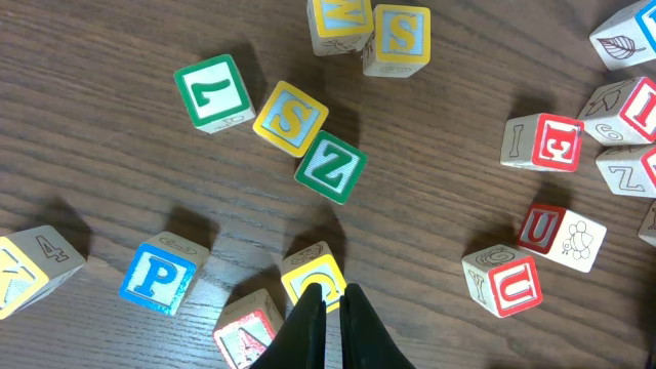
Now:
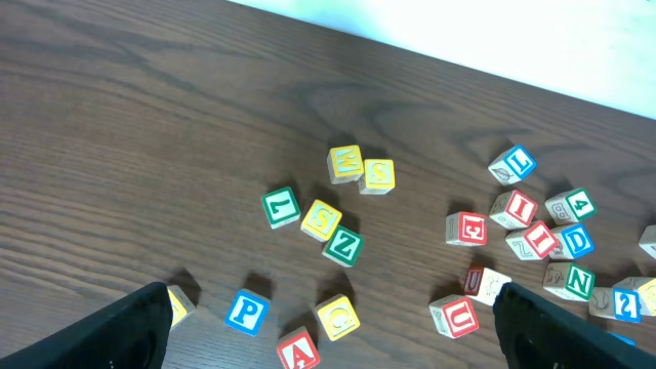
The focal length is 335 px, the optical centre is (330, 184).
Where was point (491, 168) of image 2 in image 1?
[597, 37]
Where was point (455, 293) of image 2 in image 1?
[505, 243]
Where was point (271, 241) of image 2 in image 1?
[207, 154]
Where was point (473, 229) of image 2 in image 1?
[558, 144]
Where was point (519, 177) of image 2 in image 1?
[654, 53]
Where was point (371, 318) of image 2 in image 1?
[371, 277]
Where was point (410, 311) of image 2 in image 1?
[432, 267]
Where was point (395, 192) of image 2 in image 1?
[425, 74]
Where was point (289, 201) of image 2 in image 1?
[229, 83]
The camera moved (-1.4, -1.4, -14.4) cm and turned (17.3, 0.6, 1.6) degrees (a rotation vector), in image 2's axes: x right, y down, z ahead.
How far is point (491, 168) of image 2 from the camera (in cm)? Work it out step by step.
In image 1: (597, 37)
Lens distortion: small
With the camera's turn undone = (597, 37) rotated by (-17.3, -0.6, -1.6) degrees = (568, 141)
Parallax in x = 568 - 491 = 77 px
Pixels from centre = 568 - 330 = 238 px
Depth = (focal length * move right - pixels from centre * move ahead) / parallax = (335 * (-1.4) - 238 * (-14.4)) / 77 = (-469 - (-3427.2)) / 77 = 2958.2 / 77 = 38.4 cm
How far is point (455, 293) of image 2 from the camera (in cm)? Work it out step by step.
In image 1: (505, 243)
Lens distortion: small
With the camera's turn undone = (505, 243) rotated by (-17.3, -0.6, -1.6) degrees = (522, 350)
Parallax in x = 522 - 455 = 67 px
Pixels from centre = 522 - 330 = 192 px
Depth = (focal length * move right - pixels from centre * move ahead) / parallax = (335 * (-1.4) - 192 * (-14.4)) / 67 = (-469 - (-2764.8)) / 67 = 2295.8 / 67 = 34.3 cm
